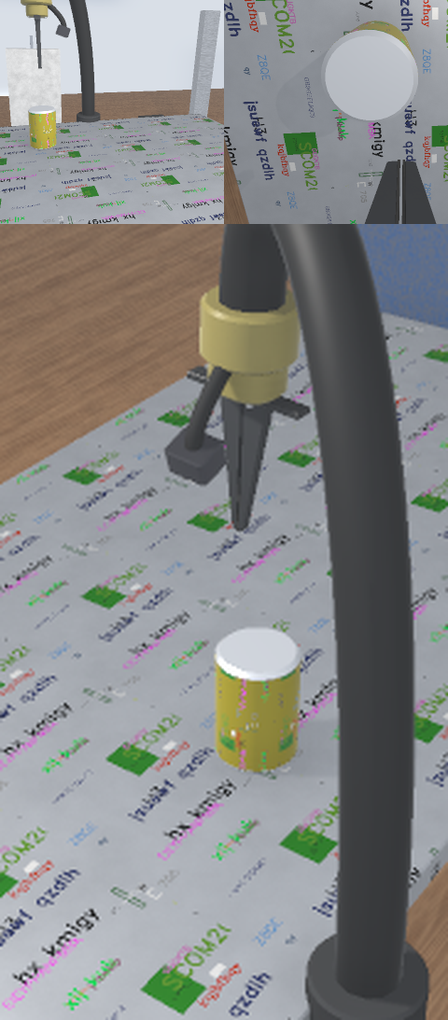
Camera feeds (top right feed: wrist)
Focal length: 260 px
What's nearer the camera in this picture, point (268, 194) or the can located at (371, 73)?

It looks like the can located at (371, 73) is nearer.

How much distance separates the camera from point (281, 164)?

Its depth is about 38.0 cm.

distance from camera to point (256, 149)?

37.7 cm from the camera.

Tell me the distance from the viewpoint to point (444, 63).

28.4 cm, roughly.

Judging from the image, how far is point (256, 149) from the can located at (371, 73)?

About 22.9 cm apart.

